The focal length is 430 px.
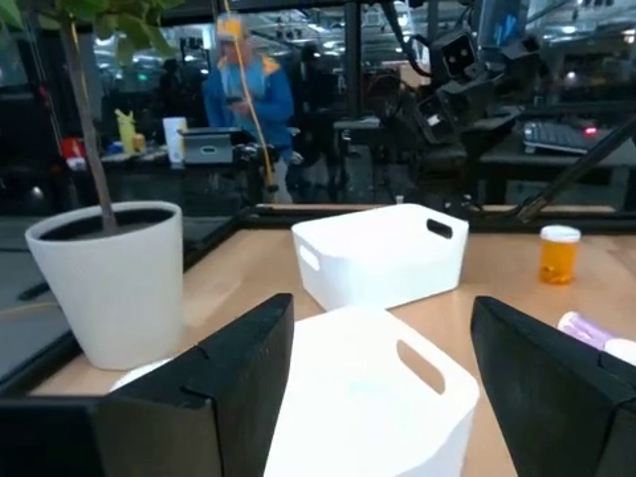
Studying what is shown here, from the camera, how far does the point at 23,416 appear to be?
0.119 feet

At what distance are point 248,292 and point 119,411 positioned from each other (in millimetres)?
546

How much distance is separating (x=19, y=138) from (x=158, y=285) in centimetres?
373.8

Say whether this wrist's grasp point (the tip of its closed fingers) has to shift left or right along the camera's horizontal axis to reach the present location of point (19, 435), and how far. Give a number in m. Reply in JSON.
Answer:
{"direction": "left", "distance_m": 0.042}

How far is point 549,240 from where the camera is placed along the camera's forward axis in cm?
52.9

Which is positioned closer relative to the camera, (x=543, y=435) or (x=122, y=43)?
(x=543, y=435)

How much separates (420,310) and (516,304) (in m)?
0.11

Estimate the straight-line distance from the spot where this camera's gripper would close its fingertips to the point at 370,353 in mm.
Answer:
245

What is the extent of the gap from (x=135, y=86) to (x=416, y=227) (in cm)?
288.7

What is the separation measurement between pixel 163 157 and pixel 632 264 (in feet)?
7.04

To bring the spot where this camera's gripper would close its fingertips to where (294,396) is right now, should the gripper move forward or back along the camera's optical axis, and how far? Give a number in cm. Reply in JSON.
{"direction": "forward", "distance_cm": 22.6}

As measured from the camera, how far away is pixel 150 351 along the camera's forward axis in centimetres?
43.6

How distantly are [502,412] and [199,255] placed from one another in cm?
64.7

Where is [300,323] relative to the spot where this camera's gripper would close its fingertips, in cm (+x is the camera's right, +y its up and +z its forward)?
(-3.0, -4.4, 21.3)

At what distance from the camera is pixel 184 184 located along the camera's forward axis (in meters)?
2.33

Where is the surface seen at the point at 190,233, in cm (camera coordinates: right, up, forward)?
(-21.2, 0.8, 73.4)

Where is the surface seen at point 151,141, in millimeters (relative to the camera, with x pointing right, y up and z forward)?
(-961, 566, 2562)

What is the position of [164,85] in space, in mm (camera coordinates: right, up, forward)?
(-1010, 1015, 2920)

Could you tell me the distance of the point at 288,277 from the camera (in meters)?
0.61

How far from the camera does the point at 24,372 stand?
0.40 metres

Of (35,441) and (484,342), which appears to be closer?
(35,441)

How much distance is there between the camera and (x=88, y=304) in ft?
1.30

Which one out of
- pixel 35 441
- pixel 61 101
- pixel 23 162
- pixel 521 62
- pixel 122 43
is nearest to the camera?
pixel 35 441

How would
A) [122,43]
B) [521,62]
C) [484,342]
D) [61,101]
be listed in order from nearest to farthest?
[484,342] < [122,43] < [521,62] < [61,101]

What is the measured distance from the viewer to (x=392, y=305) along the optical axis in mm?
486

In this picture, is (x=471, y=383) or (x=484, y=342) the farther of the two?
(x=471, y=383)

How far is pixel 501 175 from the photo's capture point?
1.06m
